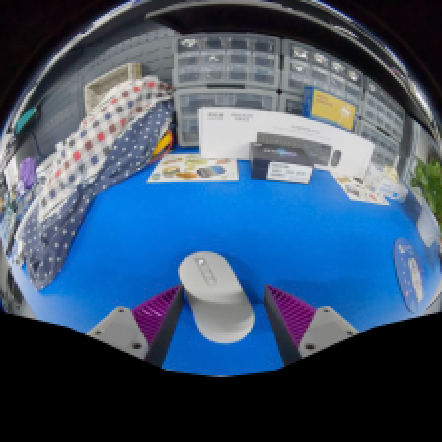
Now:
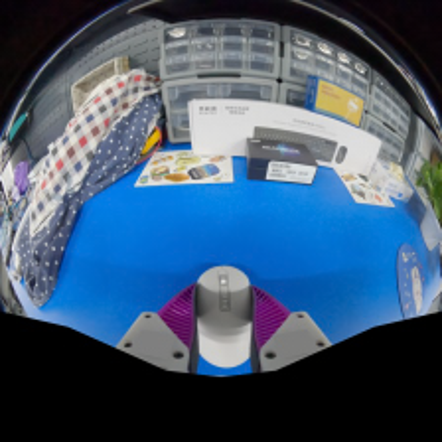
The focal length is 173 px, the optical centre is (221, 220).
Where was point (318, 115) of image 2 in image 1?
[313, 121]
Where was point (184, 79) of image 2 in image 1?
[194, 88]
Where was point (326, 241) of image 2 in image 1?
[322, 229]
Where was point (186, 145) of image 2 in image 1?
[194, 149]
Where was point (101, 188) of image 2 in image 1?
[115, 182]
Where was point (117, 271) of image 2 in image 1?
[129, 251]
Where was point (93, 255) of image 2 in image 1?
[105, 238]
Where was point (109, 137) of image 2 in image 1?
[125, 135]
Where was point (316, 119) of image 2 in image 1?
[312, 125]
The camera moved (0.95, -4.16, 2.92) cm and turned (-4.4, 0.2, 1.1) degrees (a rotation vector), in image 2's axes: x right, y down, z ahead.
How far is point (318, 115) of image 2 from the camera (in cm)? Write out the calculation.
Match in image 1: (313, 121)
Lens distortion: too large to triangulate
Depth by eye ~ 28.3 cm
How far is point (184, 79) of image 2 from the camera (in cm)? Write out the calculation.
Match in image 1: (194, 88)
Lens distortion: too large to triangulate
Depth by eye ~ 29.7 cm
